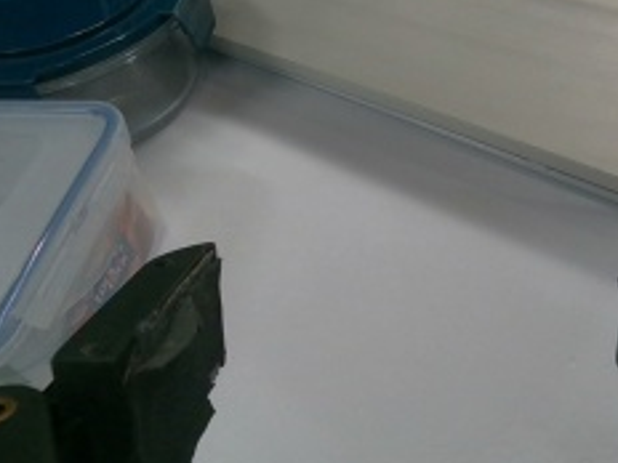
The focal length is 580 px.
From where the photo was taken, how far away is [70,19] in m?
0.30

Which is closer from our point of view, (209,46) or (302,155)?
(302,155)

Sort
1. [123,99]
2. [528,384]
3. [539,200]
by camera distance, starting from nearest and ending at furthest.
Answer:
[528,384] → [539,200] → [123,99]

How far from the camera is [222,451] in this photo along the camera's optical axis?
218 millimetres

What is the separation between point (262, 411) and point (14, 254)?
0.338 feet

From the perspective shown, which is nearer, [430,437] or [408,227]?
[430,437]

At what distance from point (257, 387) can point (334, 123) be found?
0.509 ft

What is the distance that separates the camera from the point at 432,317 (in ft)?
0.78

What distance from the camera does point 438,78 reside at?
1.015 feet

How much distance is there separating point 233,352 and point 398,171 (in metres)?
0.12

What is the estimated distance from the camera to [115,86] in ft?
0.98

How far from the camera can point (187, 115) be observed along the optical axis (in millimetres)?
347

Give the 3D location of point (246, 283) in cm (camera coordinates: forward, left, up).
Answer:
(26.5, 2.7, -2.4)

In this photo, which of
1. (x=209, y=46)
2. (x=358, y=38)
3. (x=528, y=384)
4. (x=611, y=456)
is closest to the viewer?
(x=611, y=456)

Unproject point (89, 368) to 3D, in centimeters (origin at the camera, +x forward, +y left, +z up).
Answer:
(6.9, 2.5, -1.6)

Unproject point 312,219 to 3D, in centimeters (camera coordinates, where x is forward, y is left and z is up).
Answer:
(28.2, -0.3, 0.6)

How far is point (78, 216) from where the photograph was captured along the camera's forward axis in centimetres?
21.3

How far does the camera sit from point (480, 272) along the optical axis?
246 millimetres

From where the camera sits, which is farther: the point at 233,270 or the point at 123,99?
the point at 123,99

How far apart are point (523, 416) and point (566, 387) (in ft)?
0.07

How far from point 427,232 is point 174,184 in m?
0.14

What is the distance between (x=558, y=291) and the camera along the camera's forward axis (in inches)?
9.17

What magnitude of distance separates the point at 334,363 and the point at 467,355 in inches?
2.10
